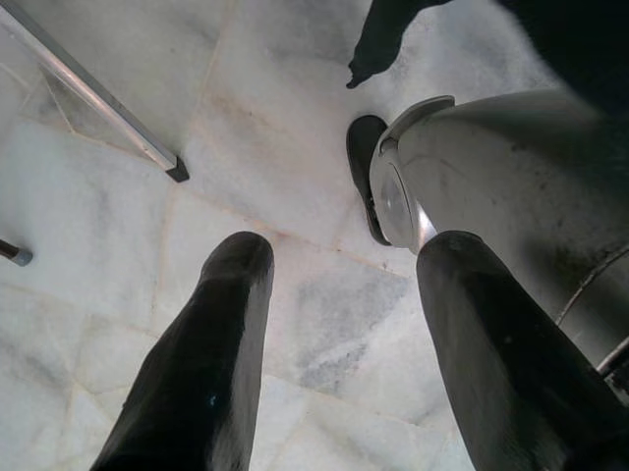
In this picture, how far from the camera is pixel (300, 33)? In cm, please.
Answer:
~53.6 cm
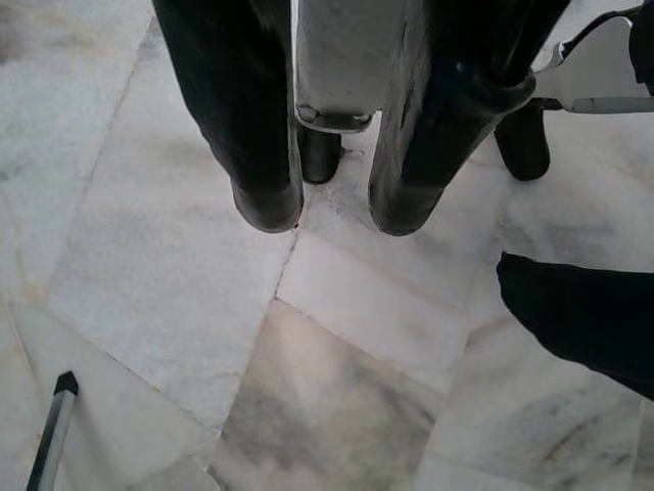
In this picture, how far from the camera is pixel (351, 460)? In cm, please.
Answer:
~63.7 cm
